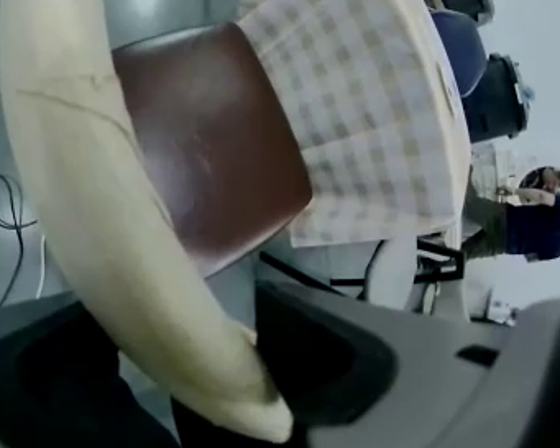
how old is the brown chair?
The photo can't tell me how old the brown chair is.
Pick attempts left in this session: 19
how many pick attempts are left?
There are 19 pick attempts left.
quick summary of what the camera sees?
A sideways indoor view with a long pale curved object up close, a brown chair, a table covered with a cloth, and a person in the background.
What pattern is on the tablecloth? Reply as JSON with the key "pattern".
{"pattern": "checked"}
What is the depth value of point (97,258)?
5.4 centimetres
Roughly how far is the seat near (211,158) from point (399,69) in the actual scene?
38.0 centimetres
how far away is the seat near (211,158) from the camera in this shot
35.0 centimetres
